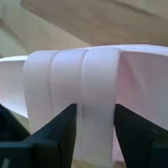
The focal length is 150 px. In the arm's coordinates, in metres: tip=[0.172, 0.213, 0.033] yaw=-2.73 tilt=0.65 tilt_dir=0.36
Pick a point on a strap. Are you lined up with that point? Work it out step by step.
Strap: pixel (93, 93)
Spot straight below the gripper: (96, 110)
Gap right in the picture ~ -0.001 m
Gap up in the picture ~ 0.013 m
Picture right, in the arm's axes = (cos(yaw), sin(yaw)) = (cos(-2.73), sin(-2.73)) = (-0.916, -0.400)
Picture up, in the arm's axes = (-sin(yaw), cos(yaw)) = (0.400, -0.916)
Move = gap right * picture right + gap up * picture up = -0.001 * (-0.916, -0.400) + 0.013 * (0.400, -0.916) = (0.006, -0.012) m
Goal = tip + move = (0.172, 0.213) + (0.006, -0.012) = (0.178, 0.201) m
Distance to move = sqrt(0.006**2 + (-0.012)**2) = 0.013 m
Lined up (within 0.02 m)? 0.013 < 0.02, so yes
